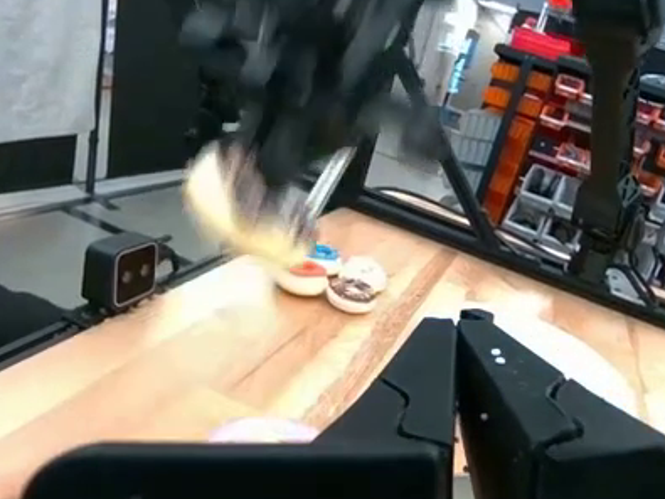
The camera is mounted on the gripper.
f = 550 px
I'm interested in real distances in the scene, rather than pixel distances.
The estimated distance from pixel [179, 343] to pixel [662, 144] is 83.1 in.
The distance from the camera to pixel [633, 93] is 22.7 in.
Between pixel [159, 250] and pixel [260, 277], the one closer to the camera is pixel [159, 250].
Along the camera's viewing axis, pixel [179, 343] is 16.2 in out.
Between pixel [662, 144] and pixel [632, 101], the one closer to the camera is pixel [632, 101].
